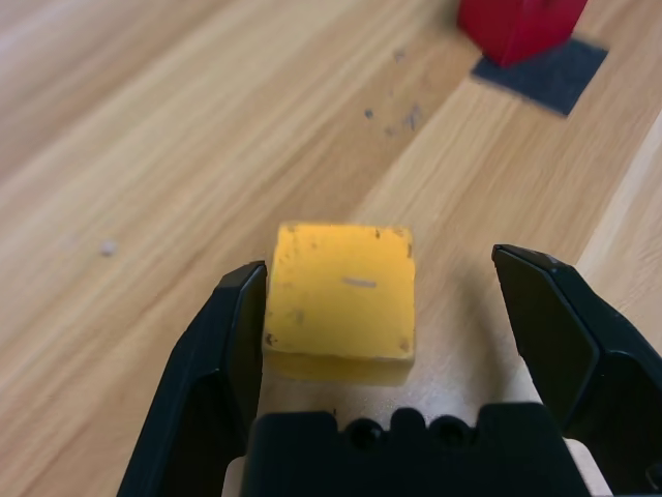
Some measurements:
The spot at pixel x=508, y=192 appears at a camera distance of 16.4 centimetres.
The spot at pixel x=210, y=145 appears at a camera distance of 18.2 centimetres.
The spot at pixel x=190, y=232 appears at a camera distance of 16.3 centimetres.
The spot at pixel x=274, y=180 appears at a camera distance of 17.2 centimetres.
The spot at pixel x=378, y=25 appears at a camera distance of 20.9 centimetres.
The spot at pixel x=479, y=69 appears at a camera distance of 19.1 centimetres.
